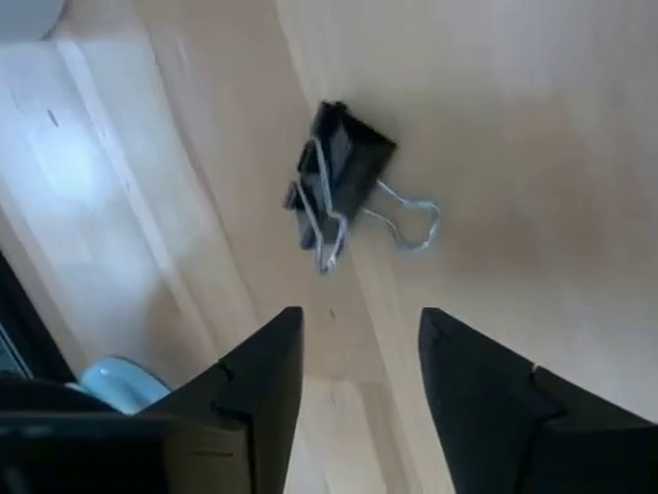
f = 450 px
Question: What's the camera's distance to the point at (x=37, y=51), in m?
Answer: approx. 0.158 m

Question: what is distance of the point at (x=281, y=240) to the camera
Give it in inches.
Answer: approx. 5.3 in

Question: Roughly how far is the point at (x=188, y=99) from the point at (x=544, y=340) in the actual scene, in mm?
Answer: approx. 118 mm

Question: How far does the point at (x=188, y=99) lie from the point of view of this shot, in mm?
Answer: approx. 132 mm

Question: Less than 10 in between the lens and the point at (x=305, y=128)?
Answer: yes

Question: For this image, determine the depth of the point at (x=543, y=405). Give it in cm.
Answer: approx. 6.0 cm

